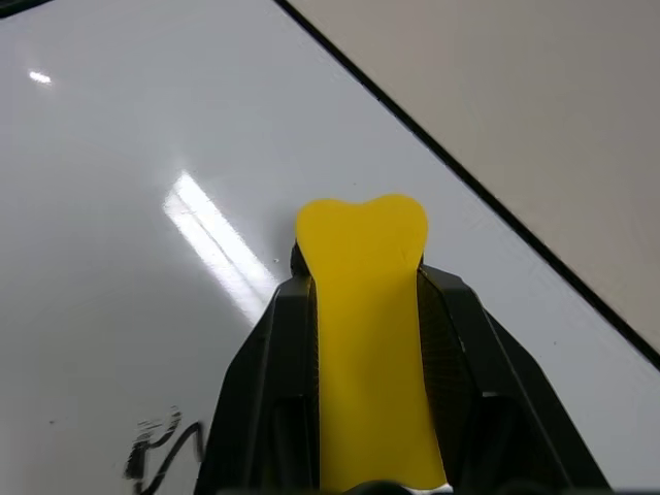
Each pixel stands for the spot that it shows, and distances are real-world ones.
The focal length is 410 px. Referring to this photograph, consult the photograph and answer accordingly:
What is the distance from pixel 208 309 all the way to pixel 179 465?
0.040 m

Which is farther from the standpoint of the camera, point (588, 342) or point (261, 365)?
point (588, 342)

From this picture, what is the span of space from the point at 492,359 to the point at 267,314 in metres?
0.042

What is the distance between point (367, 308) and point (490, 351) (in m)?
0.030

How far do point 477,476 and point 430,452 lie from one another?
0.014 m

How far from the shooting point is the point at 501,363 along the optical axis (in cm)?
6.6

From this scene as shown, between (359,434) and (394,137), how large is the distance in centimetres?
9.7

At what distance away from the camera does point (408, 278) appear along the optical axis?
95 millimetres

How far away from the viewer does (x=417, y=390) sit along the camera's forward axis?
0.084 meters

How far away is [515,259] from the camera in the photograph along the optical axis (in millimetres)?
123

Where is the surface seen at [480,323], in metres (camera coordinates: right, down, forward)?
(0.028, 0.013, 0.072)

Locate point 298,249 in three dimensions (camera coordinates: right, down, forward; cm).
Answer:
(-0.7, 0.0, 10.4)

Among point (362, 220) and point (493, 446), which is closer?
point (493, 446)

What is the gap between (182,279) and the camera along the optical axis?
0.119 meters

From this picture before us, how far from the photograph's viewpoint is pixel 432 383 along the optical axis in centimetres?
7.9

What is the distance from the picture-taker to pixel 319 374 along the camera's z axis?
0.086 m

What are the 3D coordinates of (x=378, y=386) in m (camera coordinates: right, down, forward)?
(0.011, 0.029, 0.084)

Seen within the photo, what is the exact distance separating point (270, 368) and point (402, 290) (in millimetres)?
41

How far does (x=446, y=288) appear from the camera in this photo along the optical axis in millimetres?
81

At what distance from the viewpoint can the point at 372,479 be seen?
0.255 ft

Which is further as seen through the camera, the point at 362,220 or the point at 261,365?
the point at 362,220
